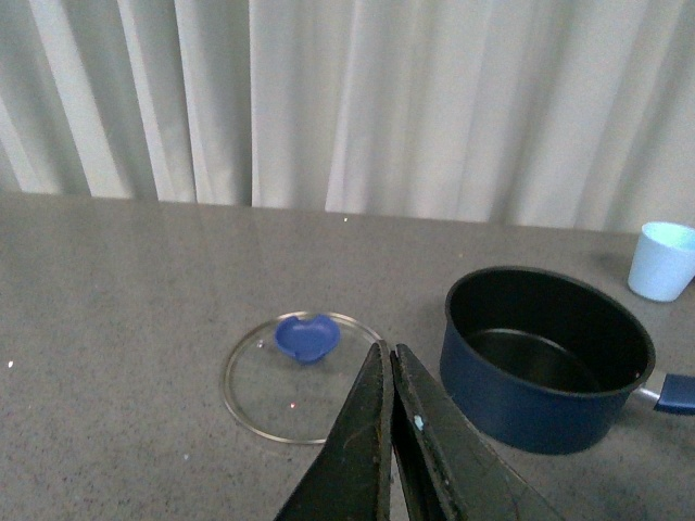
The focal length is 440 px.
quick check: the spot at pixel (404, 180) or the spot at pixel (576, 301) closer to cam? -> The spot at pixel (576, 301)
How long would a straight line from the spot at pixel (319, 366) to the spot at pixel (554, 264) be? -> 38.8 centimetres
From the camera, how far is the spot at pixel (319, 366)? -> 43.4 centimetres
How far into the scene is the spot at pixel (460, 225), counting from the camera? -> 72.6 centimetres
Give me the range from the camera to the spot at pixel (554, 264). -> 61.9 centimetres
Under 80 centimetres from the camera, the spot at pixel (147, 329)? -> Yes
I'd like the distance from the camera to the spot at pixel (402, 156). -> 70.6 centimetres
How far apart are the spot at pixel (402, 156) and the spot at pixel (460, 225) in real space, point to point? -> 15.0 centimetres
